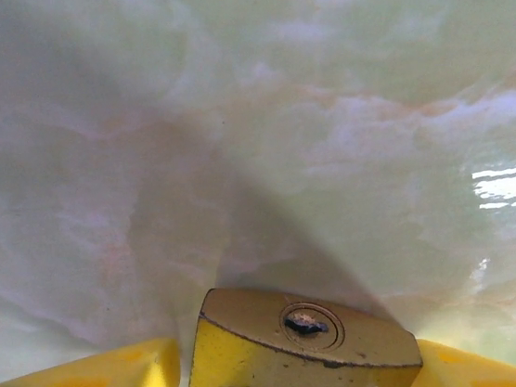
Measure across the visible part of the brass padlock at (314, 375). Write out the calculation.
Real size ~ 4.5 cm
Edges: (193, 362), (409, 386)
Size in pixels = sqrt((409 - 193)**2 + (386 - 362)**2) = 217 px
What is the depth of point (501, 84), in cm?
6.1
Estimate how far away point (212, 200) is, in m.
0.075
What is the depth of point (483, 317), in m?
0.084
